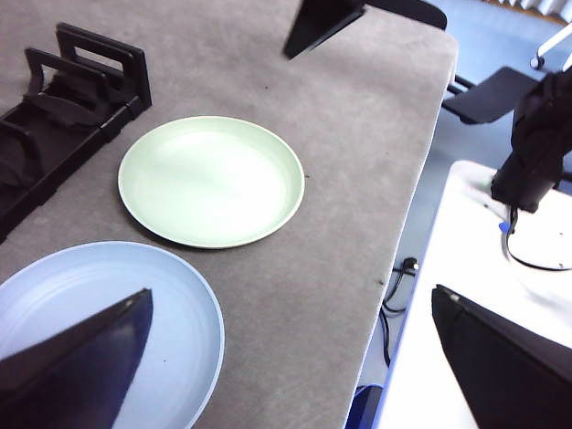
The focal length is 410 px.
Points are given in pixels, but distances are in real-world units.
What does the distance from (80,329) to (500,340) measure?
10.0 centimetres

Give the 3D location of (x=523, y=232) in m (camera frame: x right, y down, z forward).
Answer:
(0.284, 0.021, 0.494)

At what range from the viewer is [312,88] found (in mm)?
627

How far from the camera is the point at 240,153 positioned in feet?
1.70

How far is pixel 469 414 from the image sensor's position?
0.36 meters

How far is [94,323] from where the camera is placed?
10.5 centimetres

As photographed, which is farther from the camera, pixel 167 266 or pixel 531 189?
pixel 531 189

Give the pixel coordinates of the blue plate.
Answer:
(93,308)

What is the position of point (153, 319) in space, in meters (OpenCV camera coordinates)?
(-0.116, 0.093, 0.366)

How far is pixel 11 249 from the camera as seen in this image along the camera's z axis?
1.308 feet

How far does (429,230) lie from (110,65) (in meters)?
0.47

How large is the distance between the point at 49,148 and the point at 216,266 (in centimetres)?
24.3

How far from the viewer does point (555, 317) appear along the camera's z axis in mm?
429

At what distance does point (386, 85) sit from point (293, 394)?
1.638 ft

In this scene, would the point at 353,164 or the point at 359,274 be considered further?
the point at 353,164

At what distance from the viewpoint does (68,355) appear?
90mm

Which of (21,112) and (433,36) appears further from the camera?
(433,36)

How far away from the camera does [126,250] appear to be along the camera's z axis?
0.39 m
